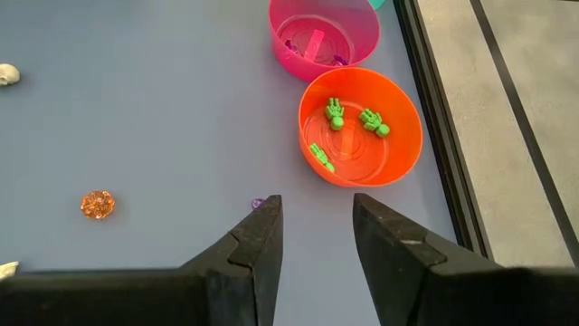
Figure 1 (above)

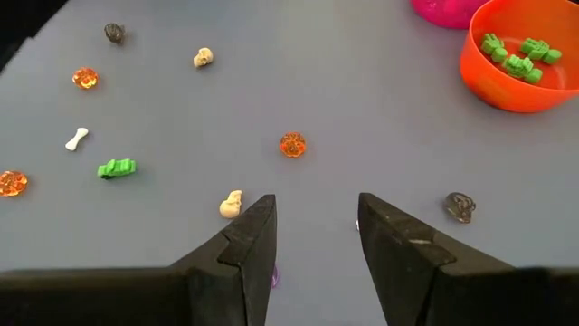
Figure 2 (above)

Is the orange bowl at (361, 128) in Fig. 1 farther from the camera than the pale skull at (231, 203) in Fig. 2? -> yes
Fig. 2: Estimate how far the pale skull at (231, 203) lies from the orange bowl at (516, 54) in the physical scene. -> roughly 32.2 centimeters
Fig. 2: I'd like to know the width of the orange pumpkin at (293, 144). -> roughly 2.4 centimeters
